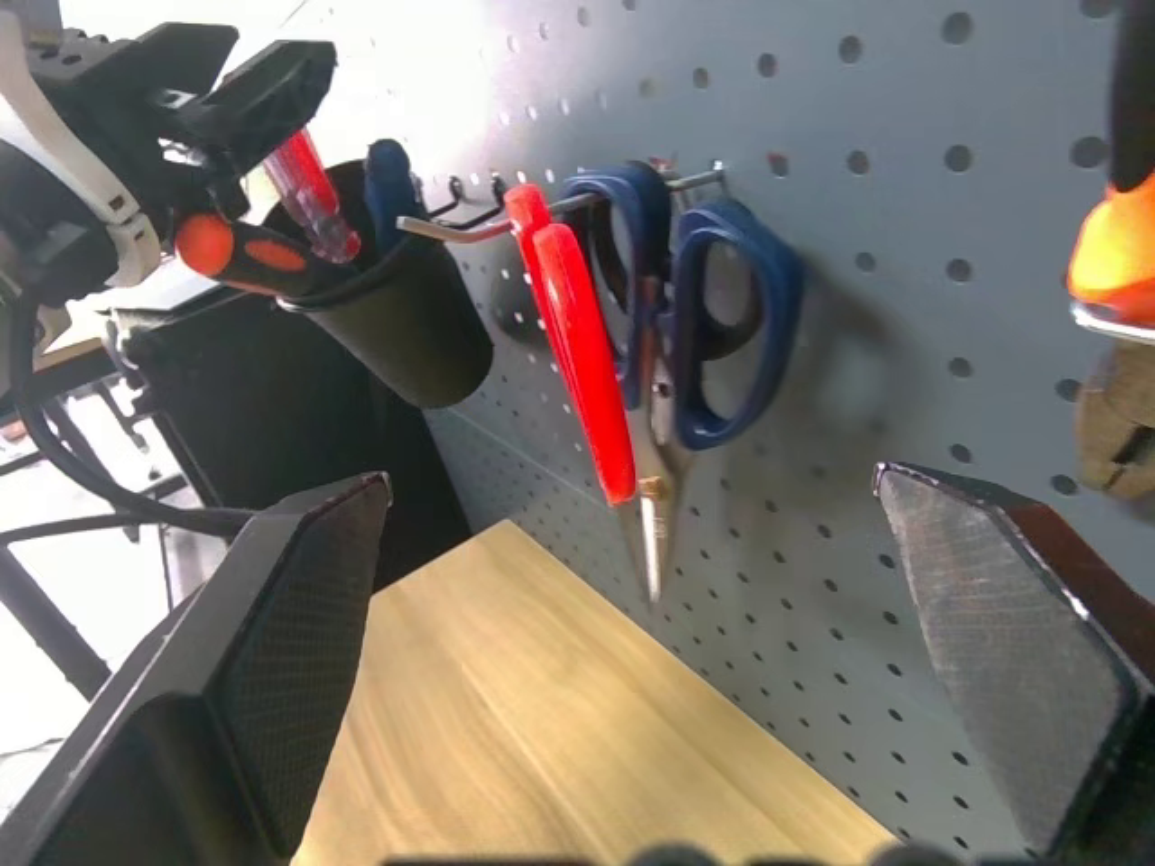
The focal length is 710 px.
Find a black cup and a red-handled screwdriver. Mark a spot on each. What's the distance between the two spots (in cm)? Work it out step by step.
Black cup: at (403, 316), depth ≈ 33.8 cm
Red-handled screwdriver: at (246, 257), depth ≈ 27.4 cm
Gap in the image plane ≈ 4.9 cm
Depth gap = 33.8 - 27.4 = 6.4 cm
Distance = sqrt(gap in the image plane^2 + depth gap^2) = sqrt(4.9^2 + 6.4^2) = 8.1 cm
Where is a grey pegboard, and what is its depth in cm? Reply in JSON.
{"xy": [915, 139], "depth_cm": 15.9}
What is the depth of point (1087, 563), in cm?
7.1
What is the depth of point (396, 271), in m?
0.321
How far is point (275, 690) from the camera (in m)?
0.069
